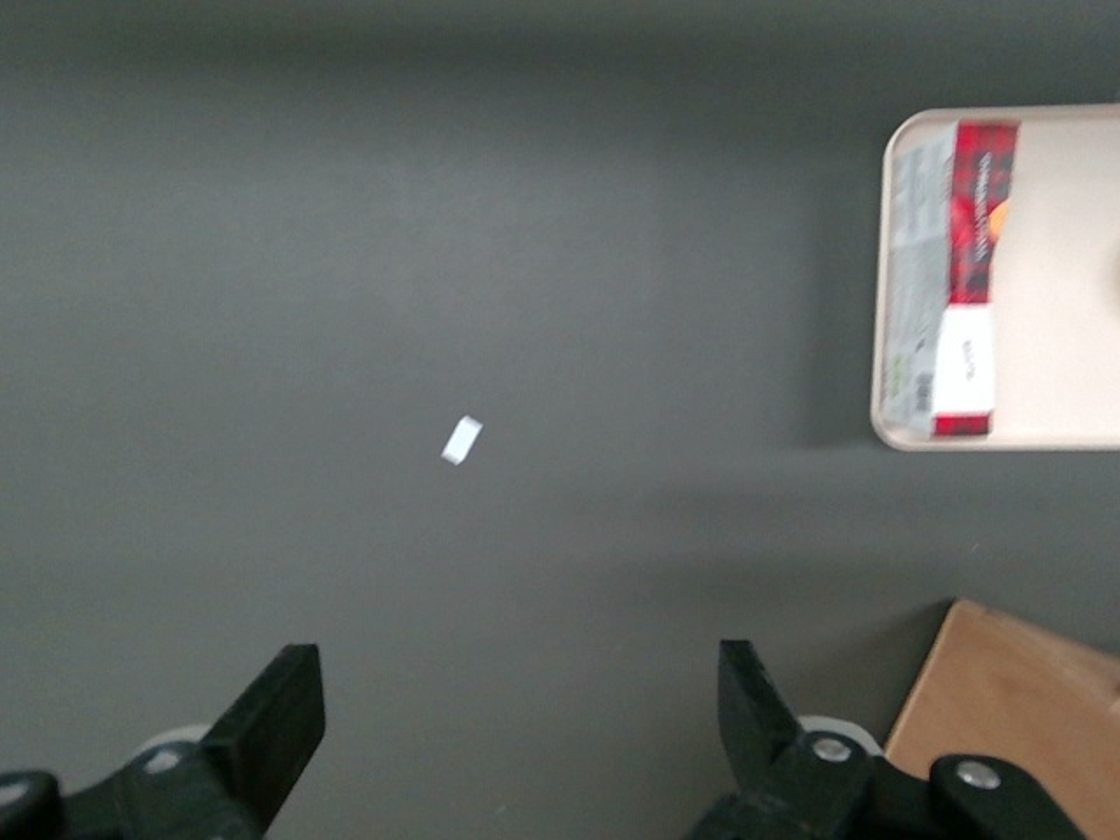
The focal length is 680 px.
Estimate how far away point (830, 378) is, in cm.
56.7
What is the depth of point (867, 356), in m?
0.563
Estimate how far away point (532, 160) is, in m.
0.551
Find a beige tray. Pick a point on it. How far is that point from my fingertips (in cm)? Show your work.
Where the fingertips would meet: at (514, 646), depth ≈ 16.3 cm
Beige tray: at (1056, 270), depth ≈ 54.5 cm
Ahead = object depth - fingertip depth = 54.5 - 16.3 = 38.2 cm
Right of the fingertips ≈ 40.9 cm
Down from the fingertips ≈ -18.1 cm
Distance = sqrt(ahead^2 + right^2 + down^2) = sqrt(38.2^2 + 40.9^2 + (-18.1)^2) = 58.8 cm
